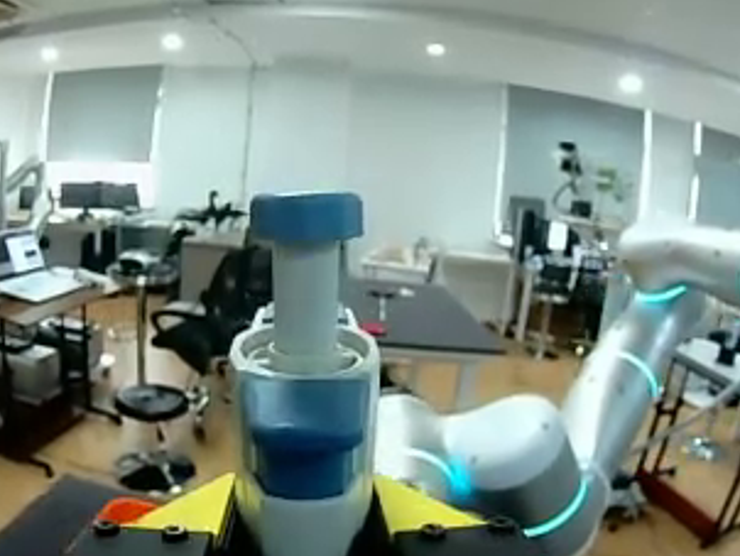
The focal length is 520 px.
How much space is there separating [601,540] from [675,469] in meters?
0.871

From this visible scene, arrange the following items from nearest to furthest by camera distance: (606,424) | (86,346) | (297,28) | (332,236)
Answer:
1. (332,236)
2. (606,424)
3. (86,346)
4. (297,28)

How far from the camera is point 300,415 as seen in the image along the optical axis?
0.245 feet

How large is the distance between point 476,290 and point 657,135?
274.3 cm

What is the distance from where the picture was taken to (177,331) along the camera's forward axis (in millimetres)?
2292

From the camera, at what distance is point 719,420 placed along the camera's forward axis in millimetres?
3171

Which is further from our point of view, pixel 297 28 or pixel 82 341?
pixel 297 28

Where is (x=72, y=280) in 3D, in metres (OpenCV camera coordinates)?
(-1.360, 0.008, 2.119)

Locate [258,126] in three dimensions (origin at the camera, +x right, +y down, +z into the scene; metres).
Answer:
(-1.112, -1.562, 5.090)

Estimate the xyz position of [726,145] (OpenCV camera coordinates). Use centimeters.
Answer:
(416.0, -149.9, 484.1)

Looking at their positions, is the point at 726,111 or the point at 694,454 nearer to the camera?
the point at 694,454

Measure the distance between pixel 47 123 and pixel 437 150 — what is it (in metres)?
4.444

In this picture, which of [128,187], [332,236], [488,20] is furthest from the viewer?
[128,187]

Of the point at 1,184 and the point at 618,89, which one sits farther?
the point at 618,89

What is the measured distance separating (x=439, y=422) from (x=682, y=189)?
19.228 feet

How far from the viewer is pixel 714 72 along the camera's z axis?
3.329m

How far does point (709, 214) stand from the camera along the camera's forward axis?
493.4cm

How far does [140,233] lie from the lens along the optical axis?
15.814 feet

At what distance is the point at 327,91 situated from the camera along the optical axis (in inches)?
197.74

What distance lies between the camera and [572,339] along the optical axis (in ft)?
15.475

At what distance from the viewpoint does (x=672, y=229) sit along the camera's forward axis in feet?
2.117

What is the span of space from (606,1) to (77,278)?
133.62 inches

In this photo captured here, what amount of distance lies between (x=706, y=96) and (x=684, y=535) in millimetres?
3721
